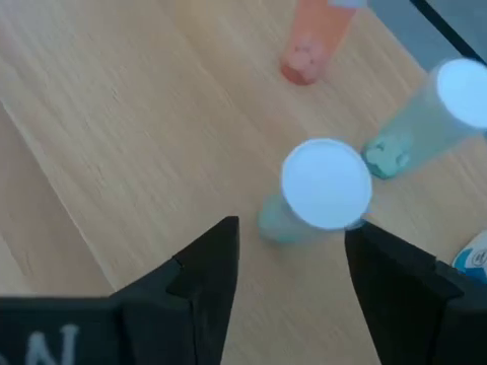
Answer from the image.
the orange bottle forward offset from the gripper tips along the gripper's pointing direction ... 0.052 m
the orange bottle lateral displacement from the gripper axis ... 0.013 m right
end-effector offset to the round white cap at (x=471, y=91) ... 0.058 m right / 0.045 m up / 0.016 m forward
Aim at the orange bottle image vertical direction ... up
